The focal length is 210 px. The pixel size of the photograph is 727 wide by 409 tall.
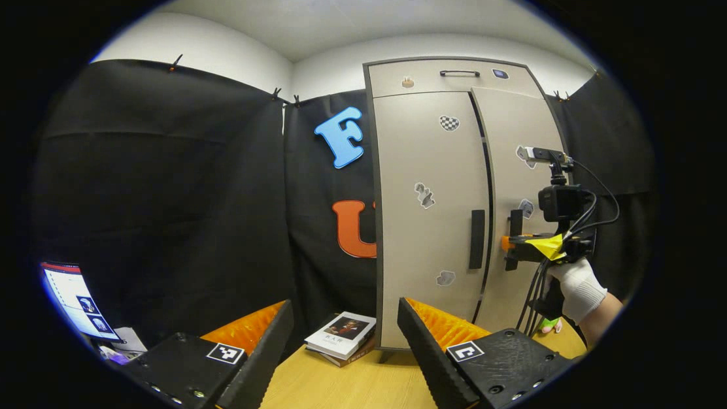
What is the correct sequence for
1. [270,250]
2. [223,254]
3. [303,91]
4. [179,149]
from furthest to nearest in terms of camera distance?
[303,91] → [270,250] → [223,254] → [179,149]

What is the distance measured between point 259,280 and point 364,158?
32.26 inches

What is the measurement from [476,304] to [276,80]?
1.980 m

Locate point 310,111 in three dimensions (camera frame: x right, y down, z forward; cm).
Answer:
(-28.6, -59.3, 103.3)

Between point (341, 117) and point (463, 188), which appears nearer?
point (463, 188)

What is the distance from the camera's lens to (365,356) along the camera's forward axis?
1.917ft

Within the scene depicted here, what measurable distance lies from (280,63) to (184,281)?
6.407 ft

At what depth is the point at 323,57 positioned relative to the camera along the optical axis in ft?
4.568

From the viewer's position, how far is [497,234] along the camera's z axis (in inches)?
16.13

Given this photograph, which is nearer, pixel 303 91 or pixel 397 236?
pixel 397 236

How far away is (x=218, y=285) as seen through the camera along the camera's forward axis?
2.094 feet

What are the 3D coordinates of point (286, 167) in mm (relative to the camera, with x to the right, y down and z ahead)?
(-400, -224, 1029)

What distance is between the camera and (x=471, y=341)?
0.233 ft

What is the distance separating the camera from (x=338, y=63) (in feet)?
4.422

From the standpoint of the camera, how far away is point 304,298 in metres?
1.023

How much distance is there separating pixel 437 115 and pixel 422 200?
9.30 inches

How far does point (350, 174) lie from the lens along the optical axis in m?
0.987

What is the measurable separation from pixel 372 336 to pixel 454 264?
0.512 meters

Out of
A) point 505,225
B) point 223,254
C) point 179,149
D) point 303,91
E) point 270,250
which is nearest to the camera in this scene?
point 505,225

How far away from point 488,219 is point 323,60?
1.859m

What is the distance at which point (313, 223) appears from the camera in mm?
1014

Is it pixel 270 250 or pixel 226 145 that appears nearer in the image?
pixel 226 145

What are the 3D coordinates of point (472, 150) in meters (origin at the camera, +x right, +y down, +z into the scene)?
(0.254, -0.143, 0.425)
